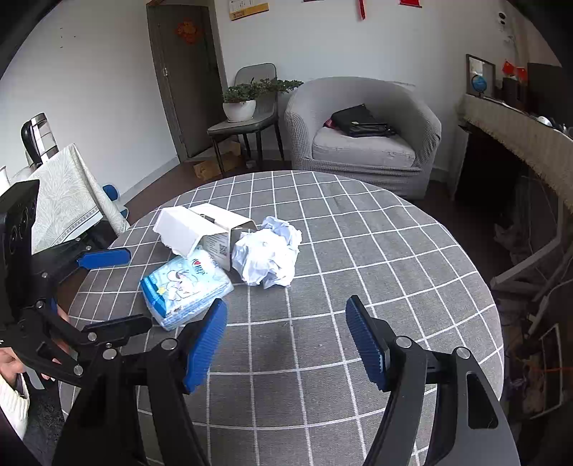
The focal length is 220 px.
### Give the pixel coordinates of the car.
not in frame

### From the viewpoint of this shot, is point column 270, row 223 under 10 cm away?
no

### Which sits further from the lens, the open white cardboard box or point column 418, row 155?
point column 418, row 155

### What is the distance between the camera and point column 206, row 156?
218.5 cm

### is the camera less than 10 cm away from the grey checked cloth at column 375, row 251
no

